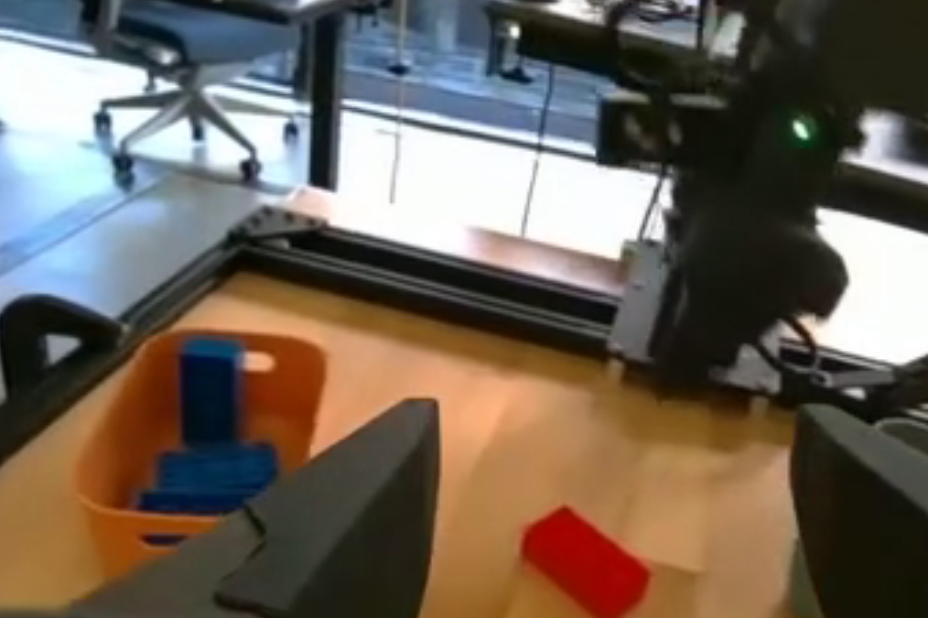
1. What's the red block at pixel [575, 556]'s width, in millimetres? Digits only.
36
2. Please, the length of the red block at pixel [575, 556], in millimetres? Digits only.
67
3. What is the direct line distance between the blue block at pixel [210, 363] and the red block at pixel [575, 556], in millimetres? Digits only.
228
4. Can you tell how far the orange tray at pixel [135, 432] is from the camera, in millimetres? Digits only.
485
